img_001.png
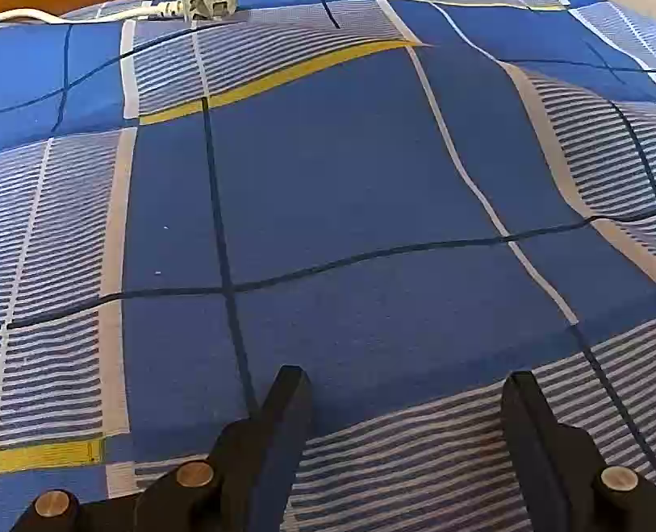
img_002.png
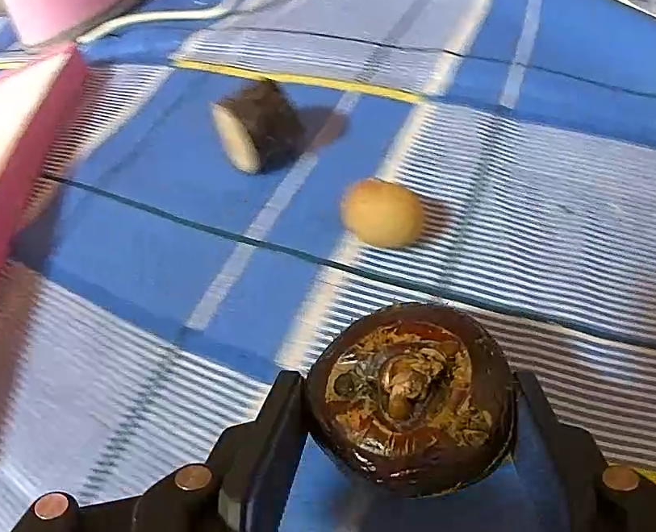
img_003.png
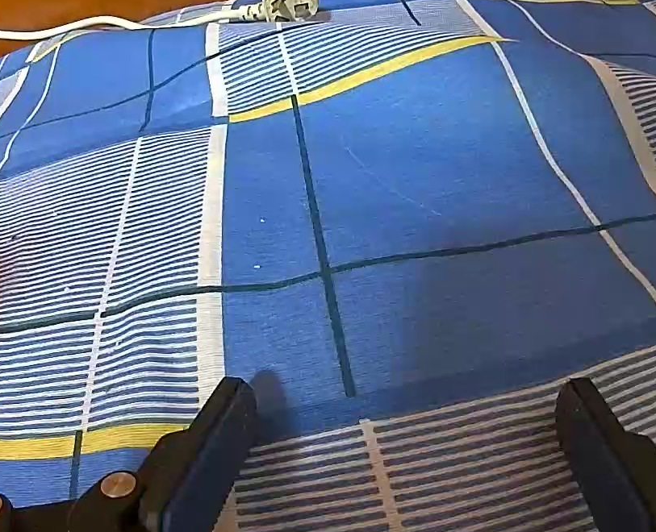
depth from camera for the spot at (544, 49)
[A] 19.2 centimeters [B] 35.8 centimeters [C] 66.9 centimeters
[A] 19.2 centimeters

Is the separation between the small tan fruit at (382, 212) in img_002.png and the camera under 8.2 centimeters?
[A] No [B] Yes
[A] No

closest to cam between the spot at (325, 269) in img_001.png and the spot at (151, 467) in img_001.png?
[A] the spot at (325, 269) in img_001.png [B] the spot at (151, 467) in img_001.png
[B] the spot at (151, 467) in img_001.png

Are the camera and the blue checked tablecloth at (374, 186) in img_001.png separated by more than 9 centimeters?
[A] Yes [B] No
[A] Yes

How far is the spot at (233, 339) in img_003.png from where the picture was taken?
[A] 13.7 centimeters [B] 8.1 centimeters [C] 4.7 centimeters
[A] 13.7 centimeters

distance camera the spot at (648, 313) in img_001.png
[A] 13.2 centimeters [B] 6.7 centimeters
[A] 13.2 centimeters

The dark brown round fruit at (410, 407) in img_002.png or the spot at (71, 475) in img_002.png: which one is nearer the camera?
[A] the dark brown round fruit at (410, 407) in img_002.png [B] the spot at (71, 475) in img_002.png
[A] the dark brown round fruit at (410, 407) in img_002.png

